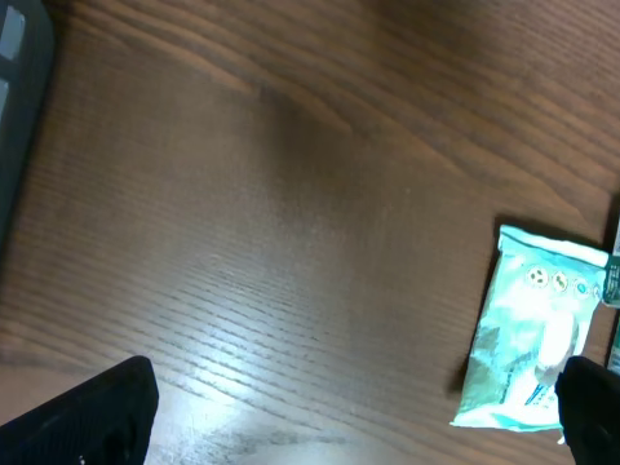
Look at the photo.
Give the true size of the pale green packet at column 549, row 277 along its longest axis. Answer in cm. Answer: approx. 11.7 cm
